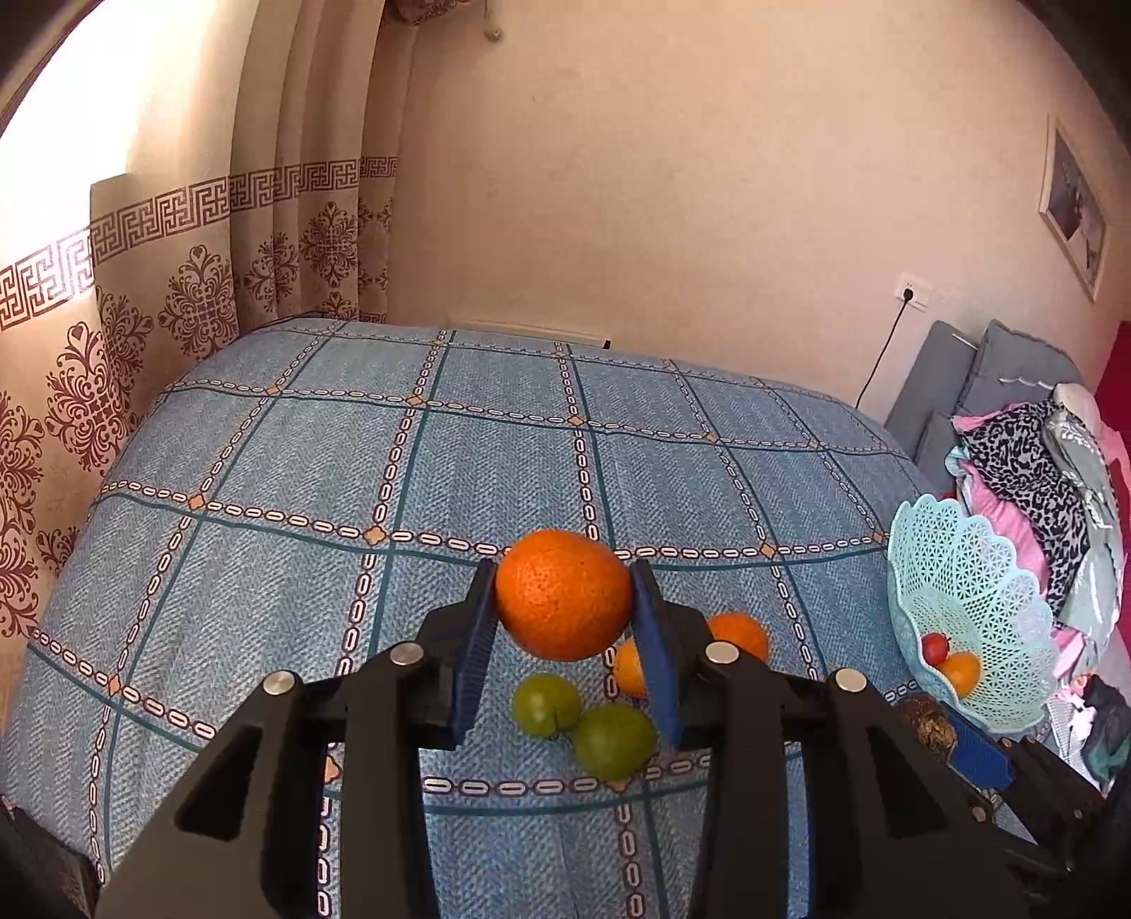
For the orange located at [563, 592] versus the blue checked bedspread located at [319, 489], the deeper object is the blue checked bedspread.
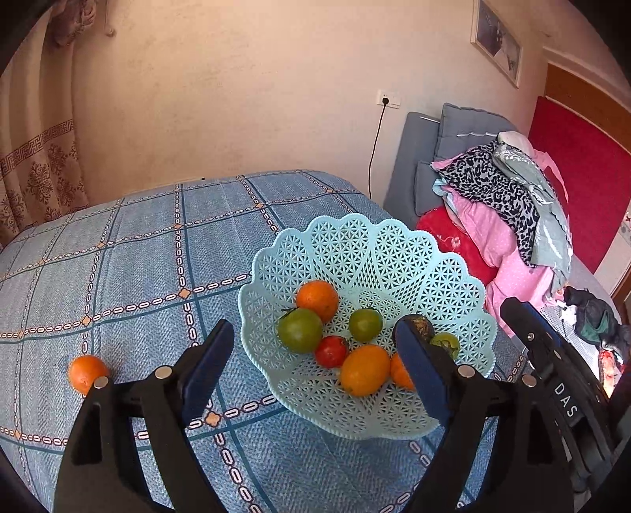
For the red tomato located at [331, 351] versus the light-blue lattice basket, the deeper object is the light-blue lattice basket.
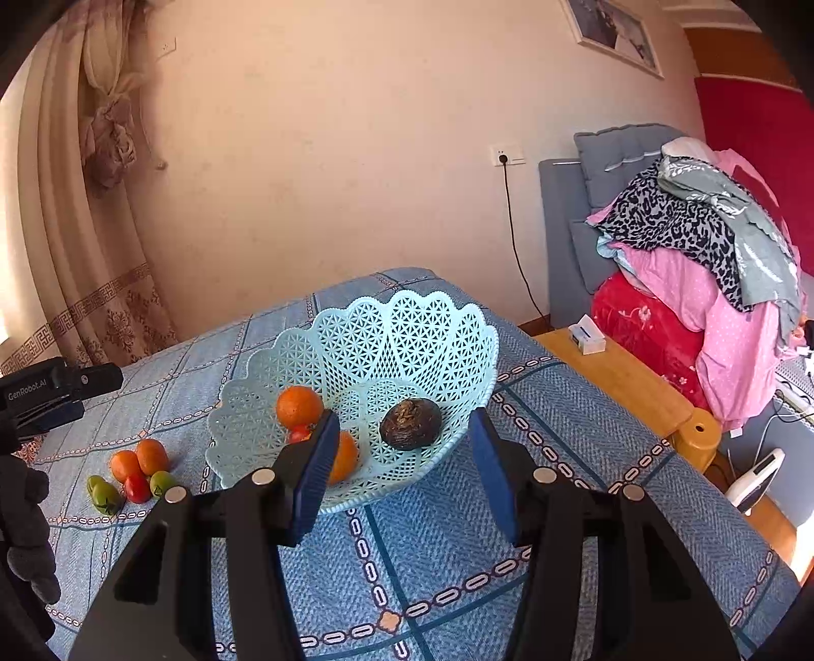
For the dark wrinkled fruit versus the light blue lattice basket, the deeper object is the light blue lattice basket.
